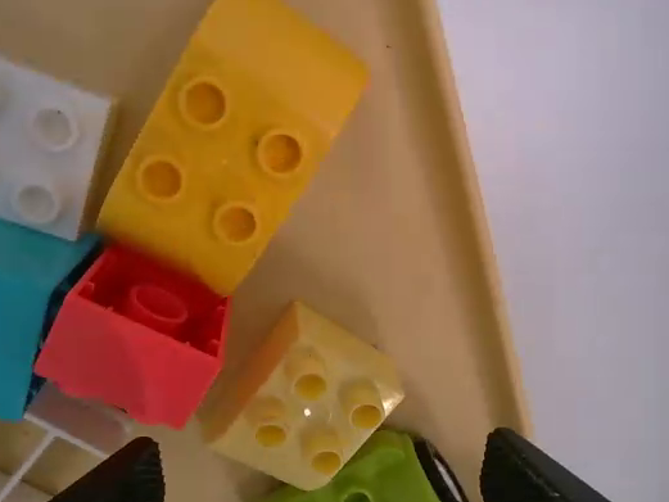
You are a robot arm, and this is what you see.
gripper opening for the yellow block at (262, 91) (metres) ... 0.031
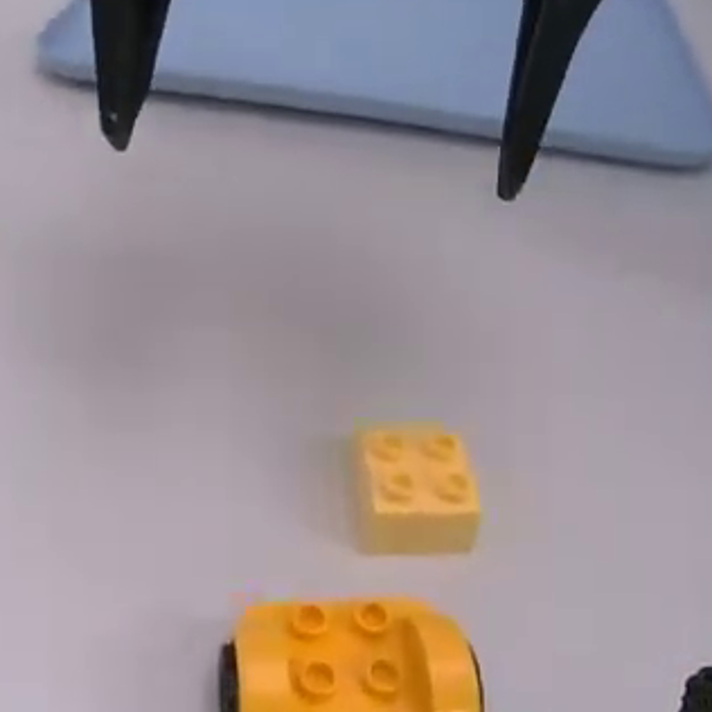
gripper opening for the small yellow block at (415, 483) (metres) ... 0.035
